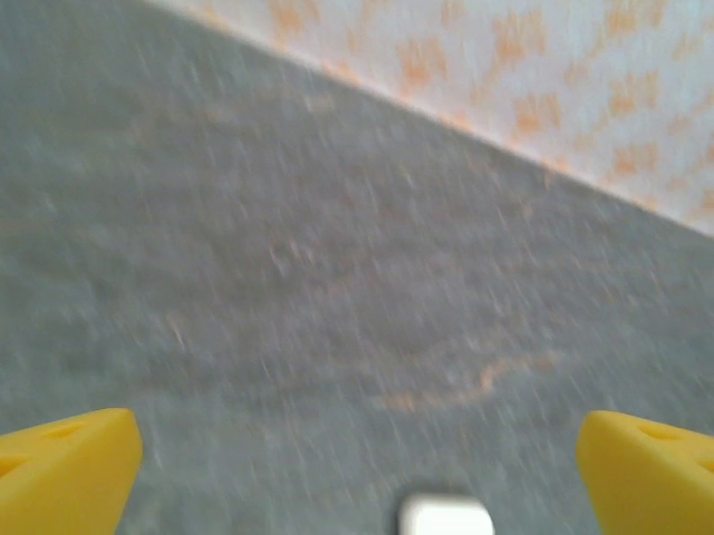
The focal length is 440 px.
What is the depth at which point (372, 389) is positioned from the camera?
29.7cm

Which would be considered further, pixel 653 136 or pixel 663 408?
pixel 653 136

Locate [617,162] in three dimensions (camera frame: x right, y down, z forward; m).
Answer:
(0.320, -0.128, 0.523)

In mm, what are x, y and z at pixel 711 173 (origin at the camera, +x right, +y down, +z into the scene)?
(432, -115, 522)

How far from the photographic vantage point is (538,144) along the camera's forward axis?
0.514 meters

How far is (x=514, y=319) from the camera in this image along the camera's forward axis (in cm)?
37.4

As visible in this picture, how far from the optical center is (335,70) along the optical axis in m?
0.456

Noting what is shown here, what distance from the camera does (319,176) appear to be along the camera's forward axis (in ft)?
1.223

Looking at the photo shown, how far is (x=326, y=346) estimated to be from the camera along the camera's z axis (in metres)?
0.300

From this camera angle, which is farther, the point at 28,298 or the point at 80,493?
the point at 28,298

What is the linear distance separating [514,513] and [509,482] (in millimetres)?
19

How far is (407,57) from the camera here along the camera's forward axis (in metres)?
0.447

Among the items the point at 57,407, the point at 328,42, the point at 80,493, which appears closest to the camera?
the point at 80,493

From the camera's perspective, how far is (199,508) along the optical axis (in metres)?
0.230

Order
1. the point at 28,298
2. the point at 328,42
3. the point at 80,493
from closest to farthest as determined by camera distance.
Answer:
the point at 80,493
the point at 28,298
the point at 328,42

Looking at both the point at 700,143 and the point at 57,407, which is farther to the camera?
the point at 700,143

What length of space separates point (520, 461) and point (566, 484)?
4.0 cm

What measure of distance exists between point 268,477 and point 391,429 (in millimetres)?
85

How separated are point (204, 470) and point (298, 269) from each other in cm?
14.4

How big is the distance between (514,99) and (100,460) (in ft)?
1.640

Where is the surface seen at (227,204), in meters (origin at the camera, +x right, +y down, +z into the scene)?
(-0.093, -0.048, 0.327)

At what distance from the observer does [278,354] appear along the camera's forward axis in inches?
11.22

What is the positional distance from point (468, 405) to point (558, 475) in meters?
0.084
